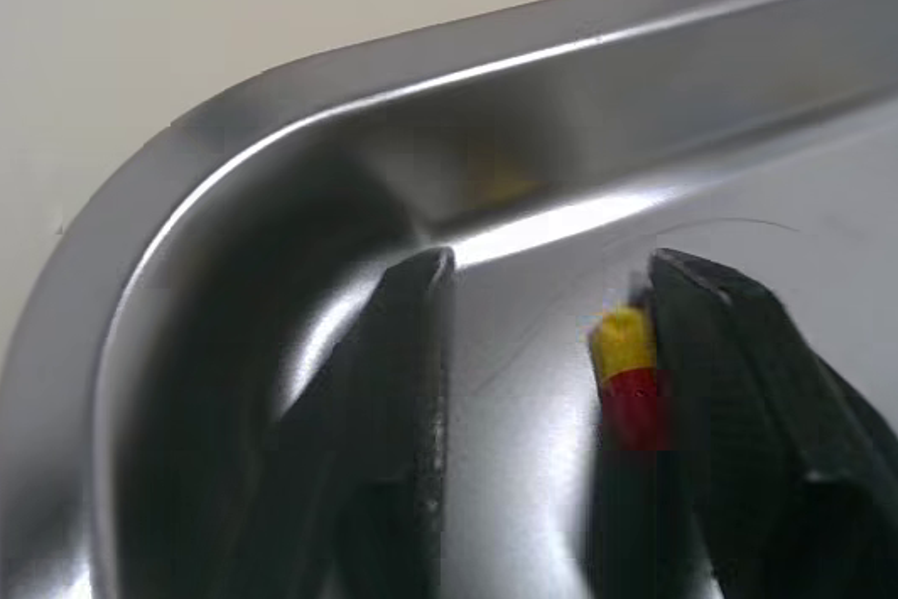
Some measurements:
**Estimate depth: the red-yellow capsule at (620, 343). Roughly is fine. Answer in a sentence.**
The distance from the camera to the red-yellow capsule at (620, 343) is 10 cm.

